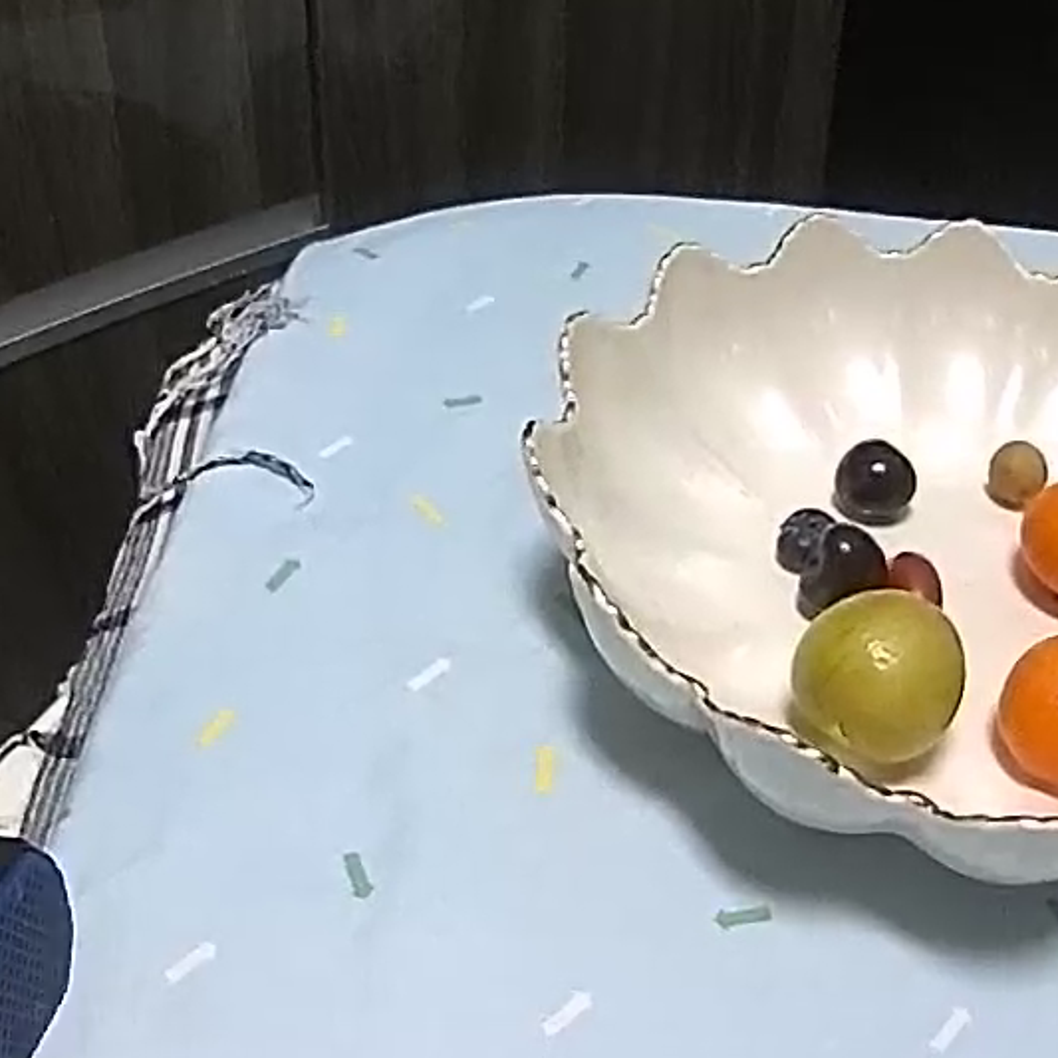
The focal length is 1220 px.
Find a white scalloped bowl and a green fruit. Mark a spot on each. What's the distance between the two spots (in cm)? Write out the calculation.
White scalloped bowl: pixel (709, 409), depth ≈ 42.5 cm
Green fruit: pixel (876, 669), depth ≈ 30.8 cm
Gap in the image plane ≈ 8.2 cm
Depth gap = 42.5 − 30.8 = 11.7 cm
Total distance = √(gap in the image plane² + depth gap²) = √(8.2² + 11.7²) = 14.3 cm
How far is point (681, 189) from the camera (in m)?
0.89
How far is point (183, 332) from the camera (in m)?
0.69
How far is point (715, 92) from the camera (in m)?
0.85
